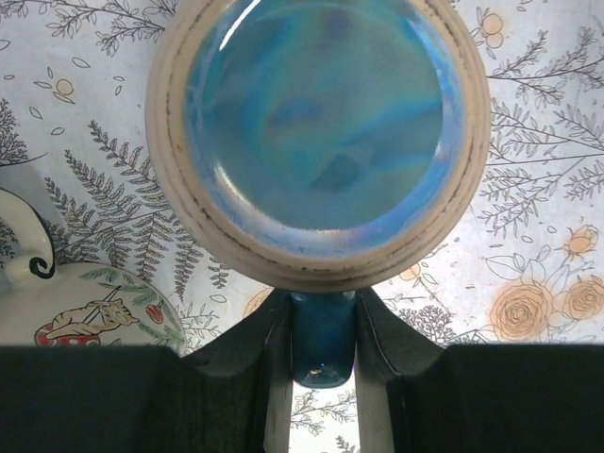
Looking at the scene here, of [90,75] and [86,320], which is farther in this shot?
[90,75]

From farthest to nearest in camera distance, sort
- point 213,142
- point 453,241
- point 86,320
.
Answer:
point 453,241 > point 86,320 > point 213,142

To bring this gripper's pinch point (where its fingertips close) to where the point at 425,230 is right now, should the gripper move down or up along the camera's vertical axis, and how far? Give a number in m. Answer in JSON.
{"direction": "up", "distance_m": 0.019}

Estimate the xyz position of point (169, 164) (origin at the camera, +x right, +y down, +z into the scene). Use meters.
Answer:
(-0.030, -0.014, 0.095)

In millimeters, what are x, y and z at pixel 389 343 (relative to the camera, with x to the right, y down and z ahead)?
(18, 24, 83)

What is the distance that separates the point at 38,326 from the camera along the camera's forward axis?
0.161 meters

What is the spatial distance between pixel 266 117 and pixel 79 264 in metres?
0.173

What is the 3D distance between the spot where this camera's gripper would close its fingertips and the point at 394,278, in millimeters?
93

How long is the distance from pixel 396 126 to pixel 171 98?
0.051m

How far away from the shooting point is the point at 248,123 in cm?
9.4

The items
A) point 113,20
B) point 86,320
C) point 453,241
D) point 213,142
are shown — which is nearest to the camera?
point 213,142

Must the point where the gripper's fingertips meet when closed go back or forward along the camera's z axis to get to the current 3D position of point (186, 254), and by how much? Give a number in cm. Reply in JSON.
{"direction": "forward", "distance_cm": 7.6}

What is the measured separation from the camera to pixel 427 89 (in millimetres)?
93

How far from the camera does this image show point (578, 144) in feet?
0.697

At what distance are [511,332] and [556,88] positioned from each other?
144 millimetres

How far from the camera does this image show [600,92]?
0.674 feet

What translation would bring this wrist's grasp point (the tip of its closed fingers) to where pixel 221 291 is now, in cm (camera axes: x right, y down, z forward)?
(-5.4, 1.6, 8.1)

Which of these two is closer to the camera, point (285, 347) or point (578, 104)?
point (285, 347)

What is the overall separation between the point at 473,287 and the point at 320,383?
0.146 m

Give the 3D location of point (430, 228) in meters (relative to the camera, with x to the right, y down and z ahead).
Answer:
(0.032, 0.001, 0.099)

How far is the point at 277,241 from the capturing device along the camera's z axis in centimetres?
9.7

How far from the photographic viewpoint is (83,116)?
206 millimetres

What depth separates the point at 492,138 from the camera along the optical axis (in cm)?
21.1

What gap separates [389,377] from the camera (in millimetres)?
62

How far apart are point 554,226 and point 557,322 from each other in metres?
0.063

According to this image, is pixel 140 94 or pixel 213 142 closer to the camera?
pixel 213 142

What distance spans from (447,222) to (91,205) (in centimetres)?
18.7
